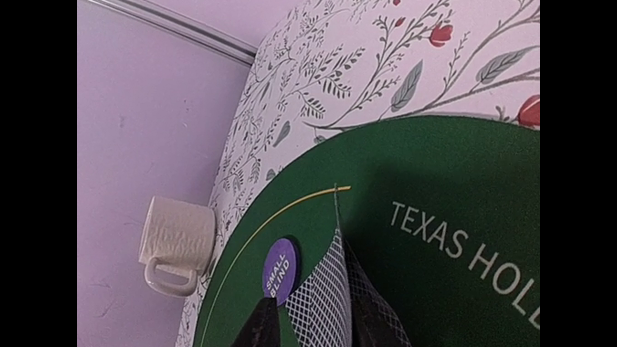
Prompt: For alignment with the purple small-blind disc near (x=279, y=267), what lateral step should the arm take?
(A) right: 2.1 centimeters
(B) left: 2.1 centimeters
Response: (B) left: 2.1 centimeters

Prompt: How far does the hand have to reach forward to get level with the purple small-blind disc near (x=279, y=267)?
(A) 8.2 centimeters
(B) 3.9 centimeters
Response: (A) 8.2 centimeters

